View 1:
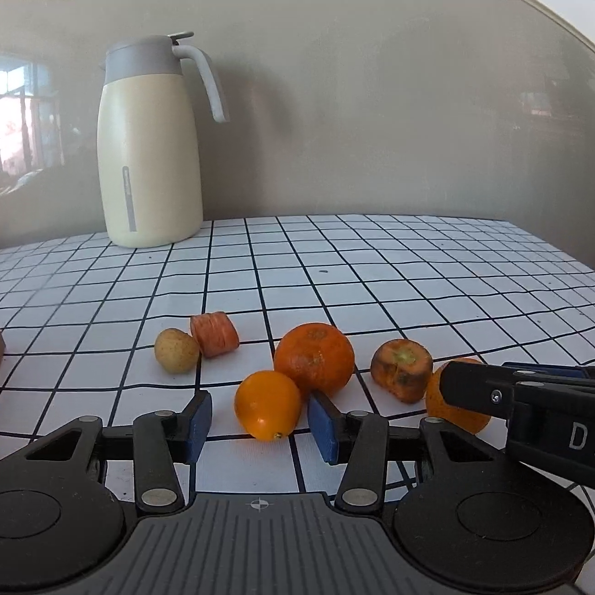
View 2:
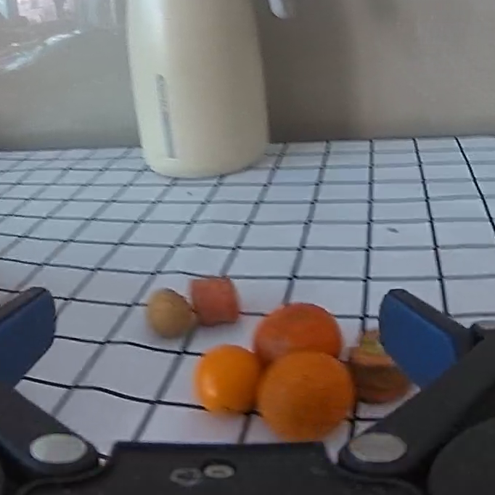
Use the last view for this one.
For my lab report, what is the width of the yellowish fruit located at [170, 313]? 3.0 centimetres
